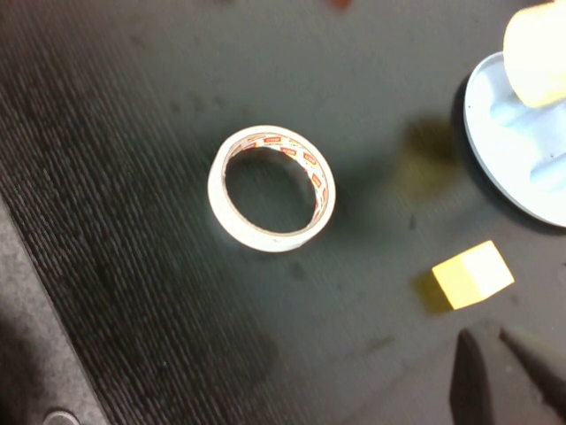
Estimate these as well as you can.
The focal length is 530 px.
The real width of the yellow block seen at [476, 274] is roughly 47 mm.
